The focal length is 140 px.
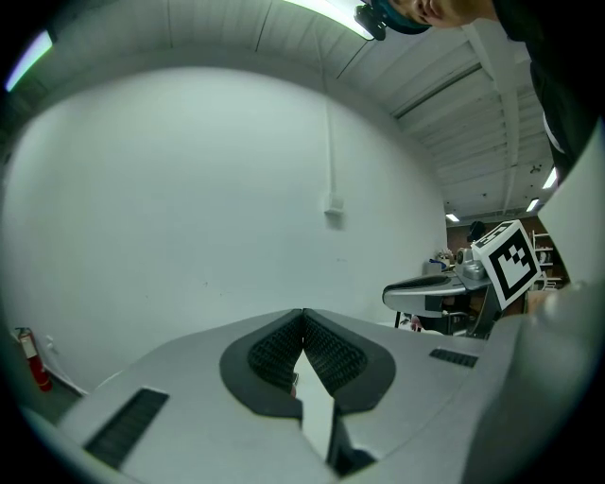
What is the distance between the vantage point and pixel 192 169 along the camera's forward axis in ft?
1.511

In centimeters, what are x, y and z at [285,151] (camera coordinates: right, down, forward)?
(-8.5, -42.6, 62.5)

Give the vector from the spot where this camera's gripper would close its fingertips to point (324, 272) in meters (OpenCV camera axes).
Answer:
(0.097, 0.104, 0.554)

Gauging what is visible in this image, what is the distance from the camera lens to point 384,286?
2.735ft

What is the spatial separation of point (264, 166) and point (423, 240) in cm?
146.9

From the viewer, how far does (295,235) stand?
618mm

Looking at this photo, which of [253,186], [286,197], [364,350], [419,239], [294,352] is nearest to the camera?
[364,350]

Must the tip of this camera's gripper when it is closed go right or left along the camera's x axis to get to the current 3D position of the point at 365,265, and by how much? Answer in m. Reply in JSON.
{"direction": "right", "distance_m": 0.351}

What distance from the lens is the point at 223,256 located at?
49.9 cm

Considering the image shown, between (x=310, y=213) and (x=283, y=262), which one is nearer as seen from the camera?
(x=283, y=262)

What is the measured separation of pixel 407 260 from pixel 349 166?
32.96 inches

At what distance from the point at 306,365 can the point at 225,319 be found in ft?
1.130

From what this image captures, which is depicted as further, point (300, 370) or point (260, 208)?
point (260, 208)

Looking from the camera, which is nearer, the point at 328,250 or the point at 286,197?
the point at 286,197

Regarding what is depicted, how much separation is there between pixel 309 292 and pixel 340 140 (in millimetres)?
907

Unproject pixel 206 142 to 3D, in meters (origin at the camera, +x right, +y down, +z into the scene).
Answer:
(-0.420, -0.427, 0.483)

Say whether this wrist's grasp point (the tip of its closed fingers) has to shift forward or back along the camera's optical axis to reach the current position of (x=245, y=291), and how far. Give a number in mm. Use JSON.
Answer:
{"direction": "forward", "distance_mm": 409}

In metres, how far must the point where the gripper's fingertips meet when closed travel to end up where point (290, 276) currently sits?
0.501

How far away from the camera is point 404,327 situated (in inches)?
18.87

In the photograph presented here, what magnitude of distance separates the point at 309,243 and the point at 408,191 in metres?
1.102

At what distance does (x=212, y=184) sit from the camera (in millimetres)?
493

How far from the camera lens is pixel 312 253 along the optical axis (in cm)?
64.5

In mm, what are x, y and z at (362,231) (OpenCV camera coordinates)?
(342, -49, 780)

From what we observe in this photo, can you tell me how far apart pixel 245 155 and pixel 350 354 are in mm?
708

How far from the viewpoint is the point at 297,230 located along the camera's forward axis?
0.624 meters

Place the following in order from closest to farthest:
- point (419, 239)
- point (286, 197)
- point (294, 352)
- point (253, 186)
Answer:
point (294, 352) → point (253, 186) → point (286, 197) → point (419, 239)

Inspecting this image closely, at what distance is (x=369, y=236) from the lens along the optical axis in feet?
2.626
